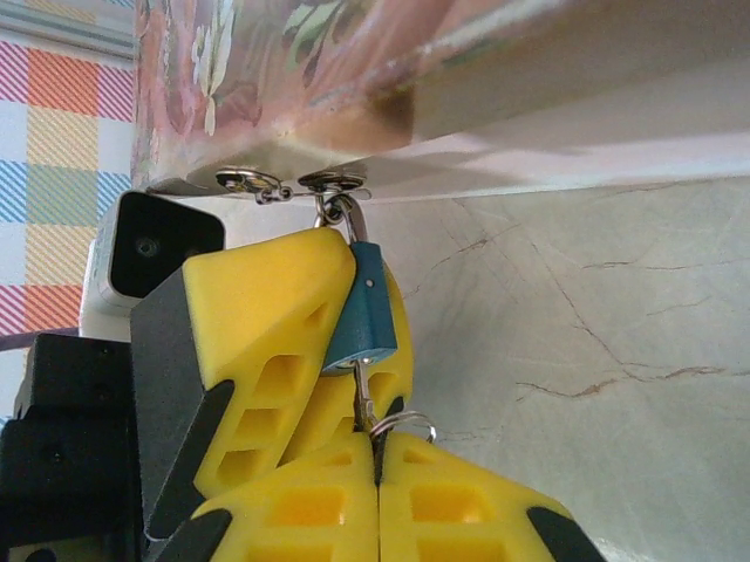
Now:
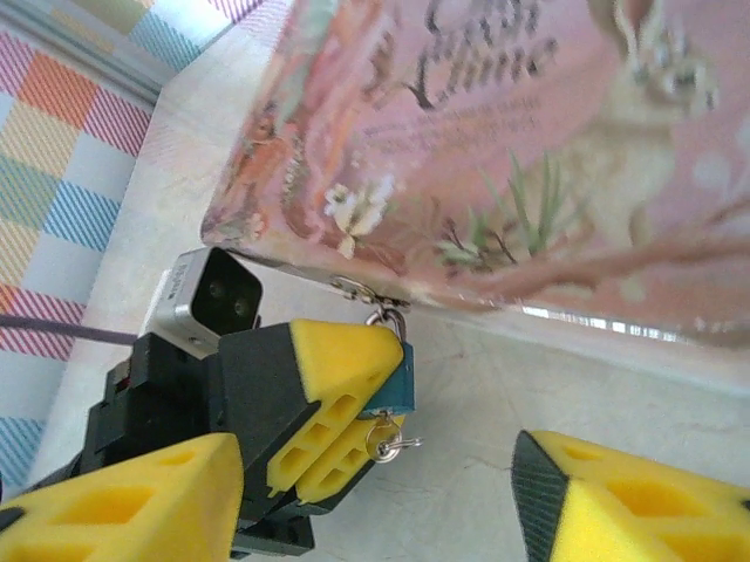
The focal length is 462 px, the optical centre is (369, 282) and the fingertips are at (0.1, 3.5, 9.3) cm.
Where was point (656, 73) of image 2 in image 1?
out of view
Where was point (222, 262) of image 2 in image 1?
[146, 211]
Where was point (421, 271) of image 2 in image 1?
[274, 97]
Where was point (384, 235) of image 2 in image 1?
[236, 66]
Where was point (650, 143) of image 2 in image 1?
out of view
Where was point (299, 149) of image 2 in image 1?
[167, 11]
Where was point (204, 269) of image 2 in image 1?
[117, 228]
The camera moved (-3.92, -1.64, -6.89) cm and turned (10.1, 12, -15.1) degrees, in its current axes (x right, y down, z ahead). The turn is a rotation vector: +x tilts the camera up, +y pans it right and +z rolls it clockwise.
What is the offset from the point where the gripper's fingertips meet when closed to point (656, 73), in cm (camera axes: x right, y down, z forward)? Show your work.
Match in image 1: out of view, so can't triangulate
Depth by eye ≈ 10.5 cm
Right of the camera = (x − centre x) × depth ÷ focal length = (656 − 369) × 10.5 ÷ 462 = 6.5 cm
Down from the camera = (y − centre y) × depth ÷ focal length = (73 − 282) × 10.5 ÷ 462 = -4.8 cm
From the fingertips = (right, down, depth) − fingertips = (6.5, -4.8, 10.5) − (0.1, 3.5, 9.3) = (6.4, -8.3, 1.2) cm
Is that point where the fingertips would close? no
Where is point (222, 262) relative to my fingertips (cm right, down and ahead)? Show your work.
Match in image 1: (146, 211)
Lens distortion: small
With the camera's turn undone = (146, 211) rotated by (-10.1, -12, 15.1) degrees = (39, 214)
Parallax in x = 39 − 222 = -183 px
Pixels from centre = 39 − 369 = -330 px
Depth = (focal length × move right − pixels from centre × move ahead) ÷ parallax = (462 × (-3.92) − (-330) × (-6.89)) ÷ (-183) = (-1811.04 − 2273.7) ÷ (-183) = -4084.74 ÷ (-183) = 22.3 cm
Right of the camera = (x − centre x) × depth ÷ focal length = (222 − 369) × 22.3 ÷ 462 = -7.1 cm
Down from the camera = (y − centre y) × depth ÷ focal length = (262 − 282) × 22.3 ÷ 462 = -1.0 cm
From the fingertips = (right, down, depth) − fingertips = (-7.1, -1.0, 22.3) − (0.1, 3.5, 9.3) = (-7.2, -4.5, 13.0) cm
Is that point where the fingertips would close? no
